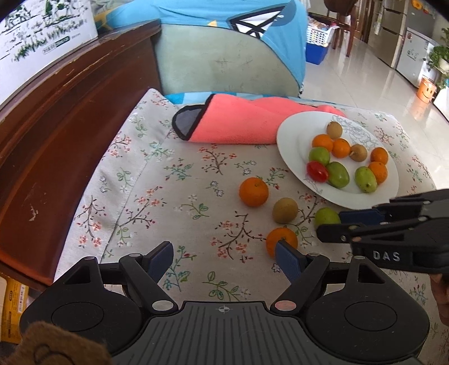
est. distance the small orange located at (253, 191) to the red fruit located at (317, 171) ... 0.084 m.
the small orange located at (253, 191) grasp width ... 0.032 m.
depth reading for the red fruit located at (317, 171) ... 0.233 m.
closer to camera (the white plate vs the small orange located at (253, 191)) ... The small orange.
